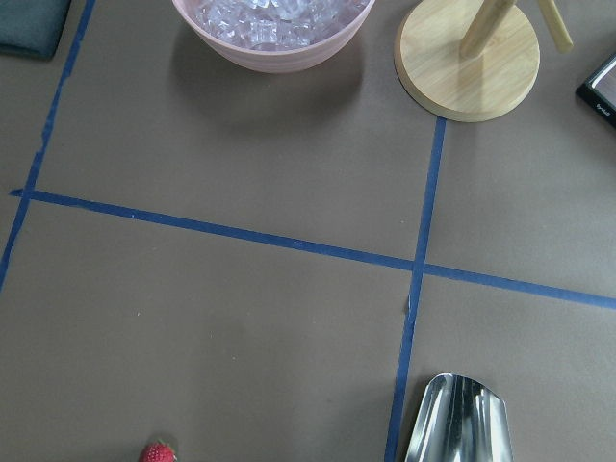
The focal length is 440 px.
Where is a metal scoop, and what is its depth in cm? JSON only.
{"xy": [460, 425], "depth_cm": 39.1}
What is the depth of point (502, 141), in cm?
45.4
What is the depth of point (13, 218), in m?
0.44
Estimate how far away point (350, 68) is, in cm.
47.0
